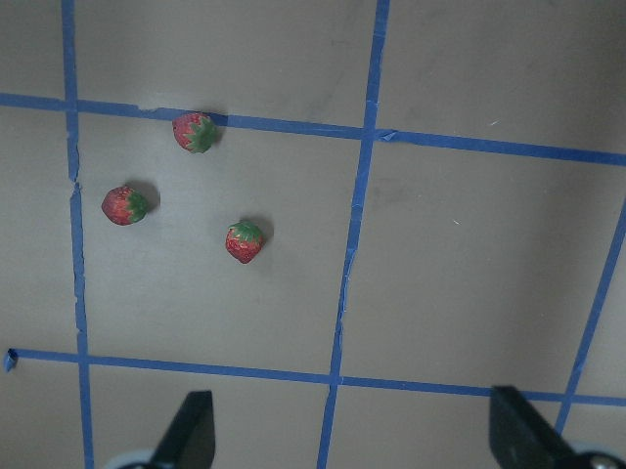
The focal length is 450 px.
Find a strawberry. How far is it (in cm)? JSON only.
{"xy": [194, 129], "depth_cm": 34.6}
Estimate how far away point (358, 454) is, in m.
0.47
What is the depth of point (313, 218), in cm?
39.6
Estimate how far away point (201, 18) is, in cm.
34.9
